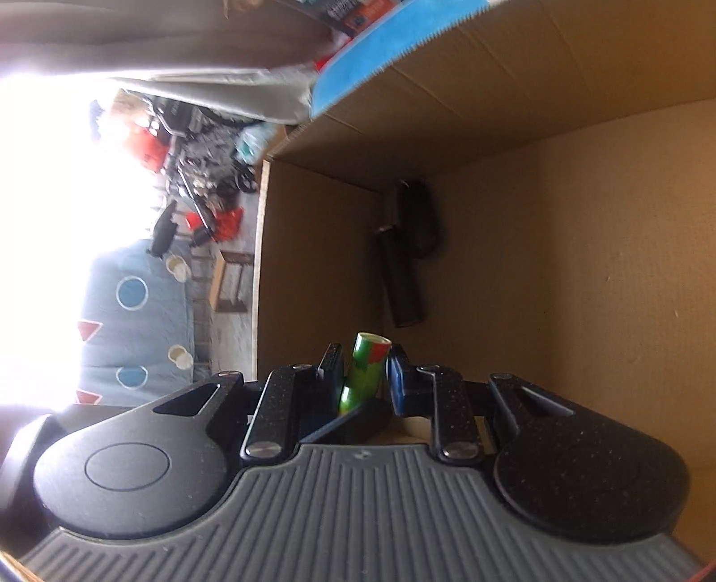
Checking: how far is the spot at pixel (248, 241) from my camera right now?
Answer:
About 179.5 centimeters from the camera.
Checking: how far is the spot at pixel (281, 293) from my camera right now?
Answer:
About 25.1 centimeters from the camera.
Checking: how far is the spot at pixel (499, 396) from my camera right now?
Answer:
About 7.7 centimeters from the camera.
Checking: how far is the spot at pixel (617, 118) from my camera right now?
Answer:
About 15.6 centimeters from the camera.
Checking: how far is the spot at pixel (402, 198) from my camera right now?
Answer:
About 29.3 centimeters from the camera.
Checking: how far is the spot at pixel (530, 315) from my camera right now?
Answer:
About 20.9 centimeters from the camera.
